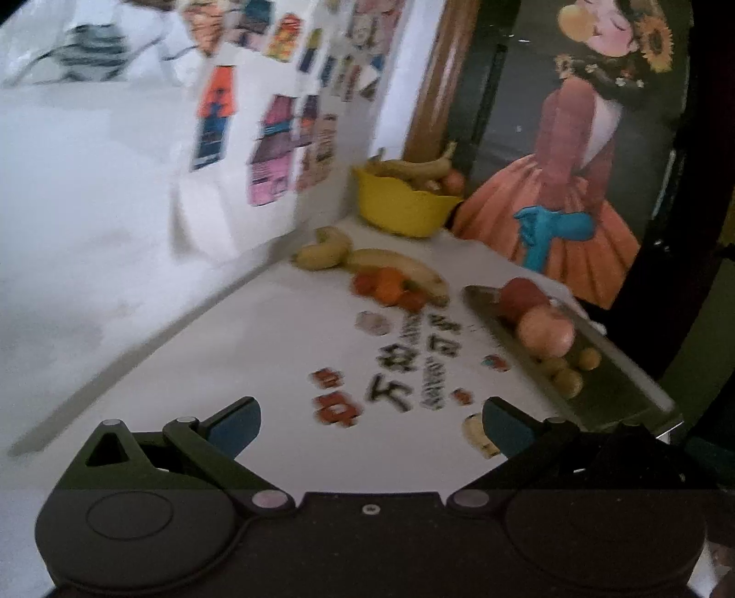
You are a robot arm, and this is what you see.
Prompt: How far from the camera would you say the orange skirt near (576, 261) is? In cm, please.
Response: 91.0

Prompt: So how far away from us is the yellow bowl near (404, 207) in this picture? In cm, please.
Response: 56.3

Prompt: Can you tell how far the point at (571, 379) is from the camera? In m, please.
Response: 0.285

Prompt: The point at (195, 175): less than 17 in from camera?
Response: yes

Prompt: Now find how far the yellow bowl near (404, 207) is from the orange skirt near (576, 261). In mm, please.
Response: 672

